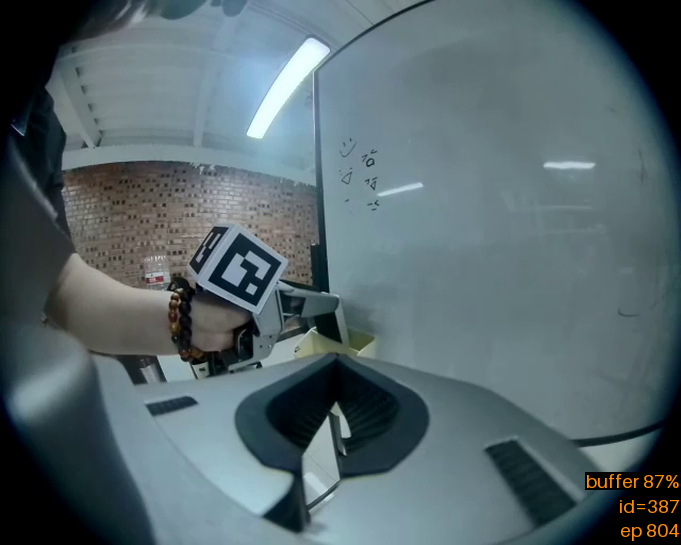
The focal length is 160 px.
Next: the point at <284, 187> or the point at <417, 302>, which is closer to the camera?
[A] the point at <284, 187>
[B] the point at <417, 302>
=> [B]
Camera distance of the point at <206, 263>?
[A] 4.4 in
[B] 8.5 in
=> [A]
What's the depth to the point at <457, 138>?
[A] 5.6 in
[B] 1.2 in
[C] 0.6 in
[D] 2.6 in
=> [A]
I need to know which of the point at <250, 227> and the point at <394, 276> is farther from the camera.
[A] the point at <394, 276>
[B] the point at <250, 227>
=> [B]
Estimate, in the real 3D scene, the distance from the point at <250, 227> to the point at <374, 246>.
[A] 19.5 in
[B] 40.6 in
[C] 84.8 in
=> [C]
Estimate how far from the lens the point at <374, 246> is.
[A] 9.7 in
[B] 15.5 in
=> [A]
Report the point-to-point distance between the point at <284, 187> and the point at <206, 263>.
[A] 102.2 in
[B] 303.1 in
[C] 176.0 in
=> [A]
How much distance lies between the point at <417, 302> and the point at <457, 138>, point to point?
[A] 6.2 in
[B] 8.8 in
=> [B]
